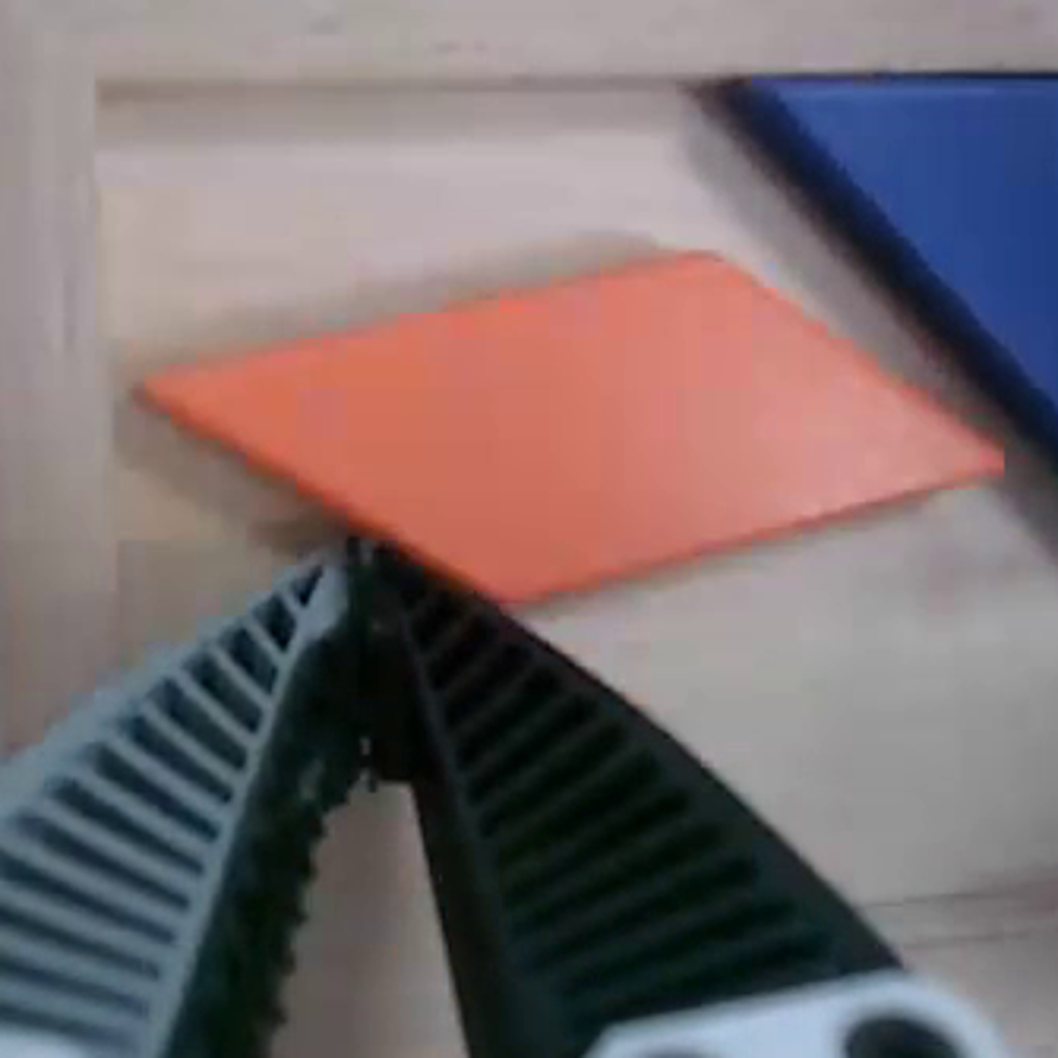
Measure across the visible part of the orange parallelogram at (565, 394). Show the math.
Real size ≈ 2.9 cm
Endpoints: (539, 281), (610, 582)
Apparent size = √((610 - 539)² + (582 - 281)²) = 309 px
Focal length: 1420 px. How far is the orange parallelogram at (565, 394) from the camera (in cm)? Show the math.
Depth = focal length · real size / apparent size = 1420 · 2.9 / 309 = 13.3 cm
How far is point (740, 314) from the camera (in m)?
0.138
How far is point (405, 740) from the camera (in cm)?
11.6
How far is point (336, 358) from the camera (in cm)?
13.1
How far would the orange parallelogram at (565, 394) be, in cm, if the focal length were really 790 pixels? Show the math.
Depth = focal length · real size / apparent size = 790 · 2.9 / 309 = 7.4 cm
